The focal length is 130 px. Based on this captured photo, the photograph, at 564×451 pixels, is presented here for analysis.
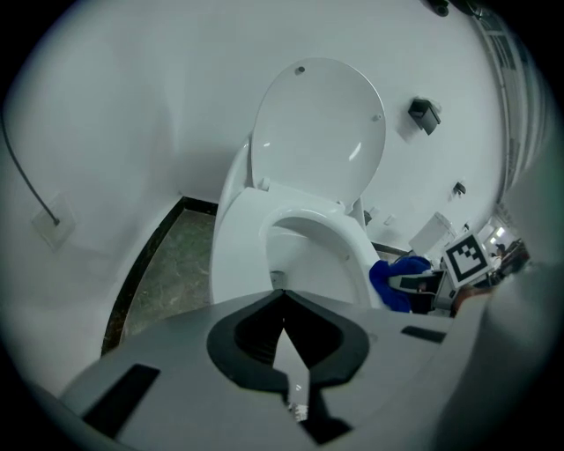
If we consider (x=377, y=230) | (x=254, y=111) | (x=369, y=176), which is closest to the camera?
(x=369, y=176)

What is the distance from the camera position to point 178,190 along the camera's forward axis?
0.63 meters

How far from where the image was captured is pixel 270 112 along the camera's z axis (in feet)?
0.81

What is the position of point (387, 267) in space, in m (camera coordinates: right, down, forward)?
(0.201, 0.080, 0.210)

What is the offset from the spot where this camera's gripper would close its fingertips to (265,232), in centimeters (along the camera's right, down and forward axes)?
(-3.8, -4.2, 12.6)

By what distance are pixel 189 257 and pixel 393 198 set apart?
4.220 feet

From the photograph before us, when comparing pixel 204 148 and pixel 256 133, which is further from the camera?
pixel 204 148

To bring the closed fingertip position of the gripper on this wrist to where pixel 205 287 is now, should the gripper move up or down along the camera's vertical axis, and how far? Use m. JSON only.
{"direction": "down", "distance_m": 0.203}

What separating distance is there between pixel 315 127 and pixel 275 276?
19.39 inches

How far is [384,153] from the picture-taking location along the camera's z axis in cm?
58.1

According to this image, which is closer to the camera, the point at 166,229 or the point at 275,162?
the point at 275,162

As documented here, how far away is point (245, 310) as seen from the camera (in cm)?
7.1

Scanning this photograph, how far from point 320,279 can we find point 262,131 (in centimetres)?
44.6

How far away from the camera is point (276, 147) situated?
0.29 meters

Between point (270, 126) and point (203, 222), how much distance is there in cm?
64.8

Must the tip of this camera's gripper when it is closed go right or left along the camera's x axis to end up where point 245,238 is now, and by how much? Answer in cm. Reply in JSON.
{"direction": "left", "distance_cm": 6.7}

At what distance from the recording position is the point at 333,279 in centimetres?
37.5

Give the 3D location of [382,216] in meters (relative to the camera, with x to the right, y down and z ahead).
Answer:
(0.758, -0.071, 0.873)

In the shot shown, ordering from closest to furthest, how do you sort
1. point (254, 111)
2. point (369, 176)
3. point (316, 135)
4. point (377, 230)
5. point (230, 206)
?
point (230, 206)
point (316, 135)
point (369, 176)
point (254, 111)
point (377, 230)

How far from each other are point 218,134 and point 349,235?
0.65 metres

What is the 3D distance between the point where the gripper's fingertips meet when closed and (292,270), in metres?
0.36

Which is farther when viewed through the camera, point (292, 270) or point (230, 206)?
point (292, 270)

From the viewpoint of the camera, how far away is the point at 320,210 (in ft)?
1.12

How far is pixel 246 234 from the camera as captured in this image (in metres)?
0.21

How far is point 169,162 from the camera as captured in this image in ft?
1.60

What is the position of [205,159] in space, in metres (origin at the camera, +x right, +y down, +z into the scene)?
(-0.371, -0.320, 0.556)

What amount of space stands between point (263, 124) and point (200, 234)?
0.61 meters
